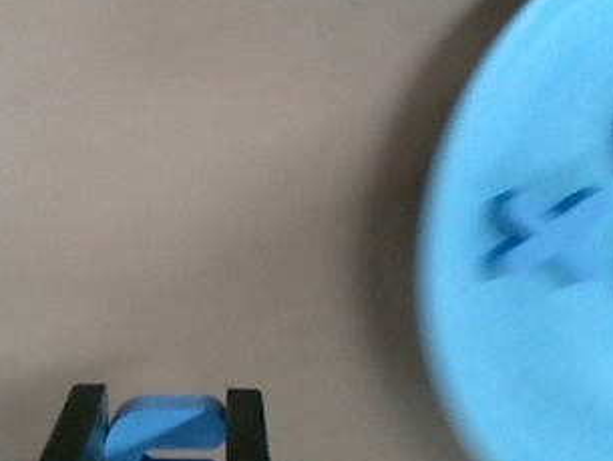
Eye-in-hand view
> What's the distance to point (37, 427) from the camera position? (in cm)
22.7 cm
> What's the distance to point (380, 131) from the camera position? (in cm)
22.9 cm
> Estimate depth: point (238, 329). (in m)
0.234 m
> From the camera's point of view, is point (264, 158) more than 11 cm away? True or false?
true
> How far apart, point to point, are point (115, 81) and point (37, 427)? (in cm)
10.4 cm
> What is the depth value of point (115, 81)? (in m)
0.208 m
